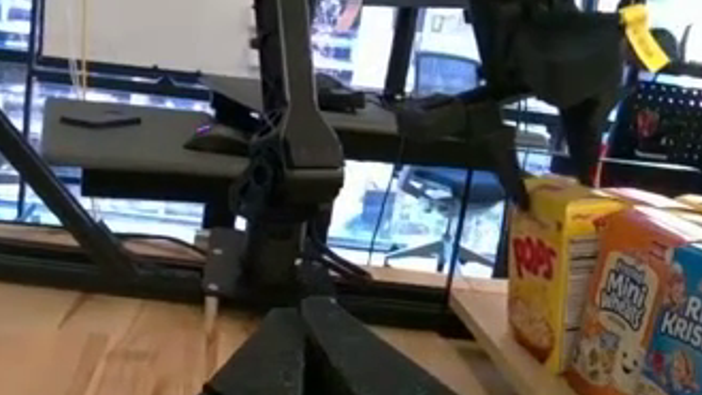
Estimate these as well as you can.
[request] Depth-wise, point 476,107 or point 103,242: which comes first?
[reply] point 476,107
[request] I need to know which of point 359,370 and point 62,340 is farther from the camera.
[reply] point 62,340
[request] Which is farther away in this picture, point 9,293 or point 630,156?
[reply] point 630,156
[request] How far does point 679,154 lie from the point of view of this shot? Roughly is fine.
[reply] 2340 mm
